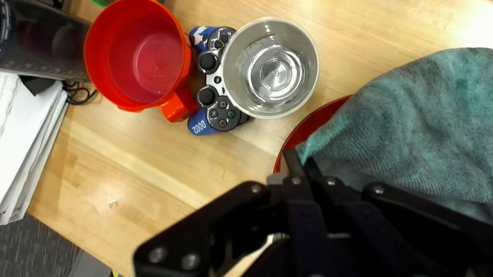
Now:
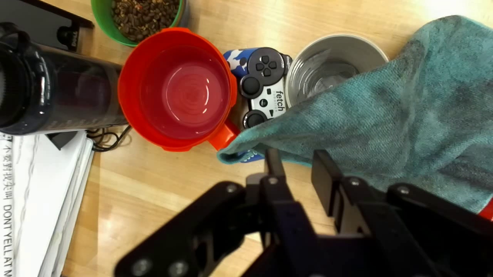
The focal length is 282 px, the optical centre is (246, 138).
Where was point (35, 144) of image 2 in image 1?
[15, 88]
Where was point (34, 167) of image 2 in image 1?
[12, 108]
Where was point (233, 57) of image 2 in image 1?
[198, 32]
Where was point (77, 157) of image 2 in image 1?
[50, 105]
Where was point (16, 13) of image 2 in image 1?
out of view
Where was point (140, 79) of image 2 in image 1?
[110, 40]
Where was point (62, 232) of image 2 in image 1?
[28, 172]
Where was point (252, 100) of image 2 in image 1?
[208, 76]
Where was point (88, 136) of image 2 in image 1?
[63, 88]
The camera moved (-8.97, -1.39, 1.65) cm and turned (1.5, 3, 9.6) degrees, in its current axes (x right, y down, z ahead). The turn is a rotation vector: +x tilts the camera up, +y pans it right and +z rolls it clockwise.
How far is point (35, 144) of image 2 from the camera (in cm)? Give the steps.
In image 1: (15, 88)
Lens distortion: small
Without the rotation = (15, 88) rotated by (-1.5, -3, -9.6) degrees = (-15, 136)
Parallax in x = -15 - 35 = -50 px
Pixels from centre = -15 - 246 = -261 px
Depth = (focal length * move right - pixels from centre * move ahead) / parallax = (282 * (-8.97) - (-261) * 1.65) / (-50) = (-2529.54 - (-430.65)) / (-50) = -2098.89 / (-50) = 42.0 cm
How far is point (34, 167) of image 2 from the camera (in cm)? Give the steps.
In image 1: (12, 108)
Lens distortion: small
Without the rotation = (12, 108) rotated by (-1.5, -3, -9.6) degrees = (-15, 157)
Parallax in x = -15 - 34 = -49 px
Pixels from centre = -15 - 246 = -261 px
Depth = (focal length * move right - pixels from centre * move ahead) / parallax = (282 * (-8.97) - (-261) * 1.65) / (-49) = (-2529.54 - (-430.65)) / (-49) = -2098.89 / (-49) = 42.8 cm
